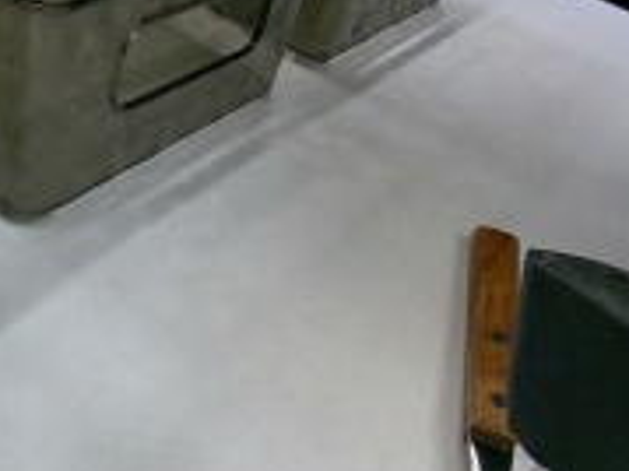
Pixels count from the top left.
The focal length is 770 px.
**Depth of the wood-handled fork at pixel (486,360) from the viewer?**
238 millimeters.

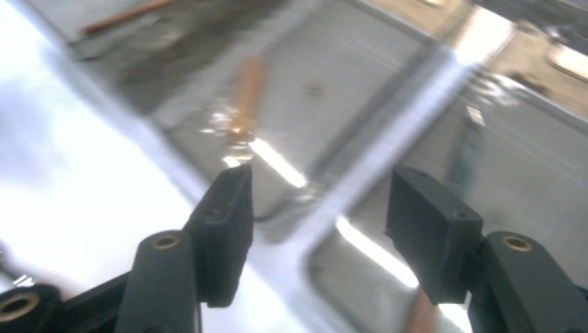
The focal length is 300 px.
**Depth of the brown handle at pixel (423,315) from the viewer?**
202 millimeters.

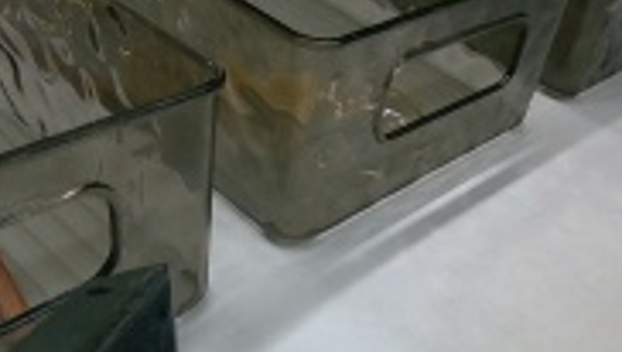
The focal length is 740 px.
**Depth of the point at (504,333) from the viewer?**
231 millimeters.

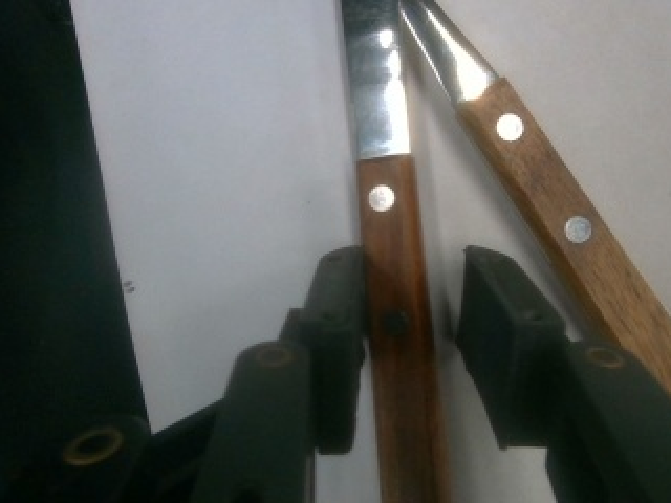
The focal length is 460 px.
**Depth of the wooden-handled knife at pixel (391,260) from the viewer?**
99 millimeters.

